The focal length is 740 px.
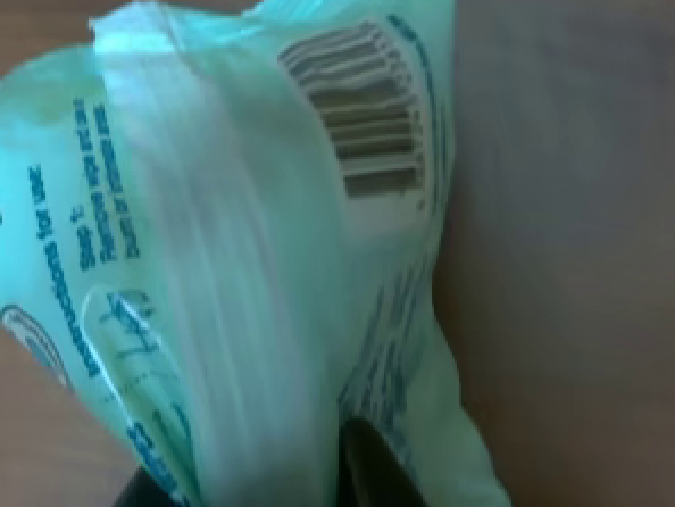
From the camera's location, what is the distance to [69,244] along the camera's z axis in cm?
7.7

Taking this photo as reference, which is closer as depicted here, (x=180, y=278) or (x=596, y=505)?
(x=180, y=278)

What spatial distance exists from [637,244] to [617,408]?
0.026 metres

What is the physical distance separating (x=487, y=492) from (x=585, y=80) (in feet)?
0.219

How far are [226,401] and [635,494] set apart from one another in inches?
3.02

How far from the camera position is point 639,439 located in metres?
0.123

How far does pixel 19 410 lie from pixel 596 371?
0.320ft

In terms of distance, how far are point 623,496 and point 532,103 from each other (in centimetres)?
6.4

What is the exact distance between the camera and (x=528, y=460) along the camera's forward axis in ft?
0.407

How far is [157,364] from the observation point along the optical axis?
7.8 cm

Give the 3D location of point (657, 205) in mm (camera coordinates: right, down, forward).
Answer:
(50, -8, 121)

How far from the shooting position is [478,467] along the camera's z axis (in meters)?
0.120

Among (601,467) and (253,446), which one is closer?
(253,446)

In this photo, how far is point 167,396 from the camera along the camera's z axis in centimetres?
7.8

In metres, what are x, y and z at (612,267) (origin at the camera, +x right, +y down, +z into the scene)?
(0.043, 0.002, 0.122)

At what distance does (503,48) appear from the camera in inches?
4.76

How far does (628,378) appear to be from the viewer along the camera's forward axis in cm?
12.3

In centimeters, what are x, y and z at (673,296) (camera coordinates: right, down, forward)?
(5.2, 0.6, 12.2)

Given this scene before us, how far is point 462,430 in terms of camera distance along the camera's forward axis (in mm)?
120

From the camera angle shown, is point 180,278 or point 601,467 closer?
point 180,278
